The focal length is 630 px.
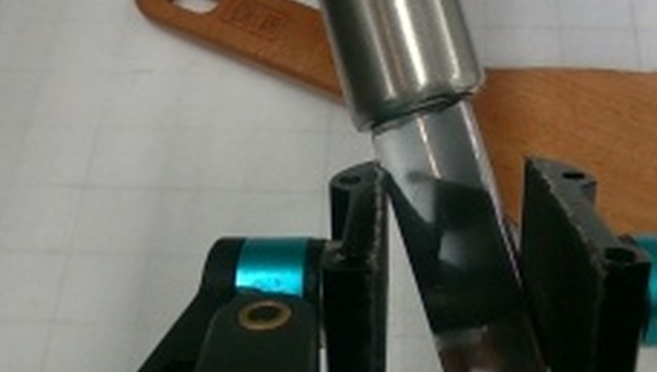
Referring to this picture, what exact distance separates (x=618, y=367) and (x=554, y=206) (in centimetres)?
2.3

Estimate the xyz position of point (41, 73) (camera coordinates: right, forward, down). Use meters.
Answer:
(-0.092, 0.213, -0.036)

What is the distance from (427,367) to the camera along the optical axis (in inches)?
6.28

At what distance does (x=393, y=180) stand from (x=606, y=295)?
0.04 meters

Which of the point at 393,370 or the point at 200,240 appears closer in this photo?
the point at 393,370

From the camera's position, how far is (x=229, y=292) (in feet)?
0.25

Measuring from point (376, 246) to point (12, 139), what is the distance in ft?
0.54

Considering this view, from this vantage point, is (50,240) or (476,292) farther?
(50,240)

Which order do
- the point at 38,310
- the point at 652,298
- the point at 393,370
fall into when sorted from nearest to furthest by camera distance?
the point at 652,298, the point at 393,370, the point at 38,310

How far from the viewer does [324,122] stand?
19.2 cm

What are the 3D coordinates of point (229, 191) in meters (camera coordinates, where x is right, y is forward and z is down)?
(-0.028, 0.187, 0.002)

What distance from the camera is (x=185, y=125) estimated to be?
19.8 cm

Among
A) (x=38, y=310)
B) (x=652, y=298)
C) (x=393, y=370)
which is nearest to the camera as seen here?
(x=652, y=298)

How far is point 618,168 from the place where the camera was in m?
0.17

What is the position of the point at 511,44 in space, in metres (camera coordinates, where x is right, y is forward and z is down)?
(0.058, 0.194, -0.045)

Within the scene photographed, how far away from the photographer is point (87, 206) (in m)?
0.19

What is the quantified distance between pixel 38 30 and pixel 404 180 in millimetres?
176

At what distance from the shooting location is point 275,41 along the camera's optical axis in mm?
195

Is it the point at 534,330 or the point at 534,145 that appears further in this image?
the point at 534,145

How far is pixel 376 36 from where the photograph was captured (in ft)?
0.29

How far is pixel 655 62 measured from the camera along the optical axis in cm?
18.5

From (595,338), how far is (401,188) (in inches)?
1.35

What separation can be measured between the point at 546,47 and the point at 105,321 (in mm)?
153
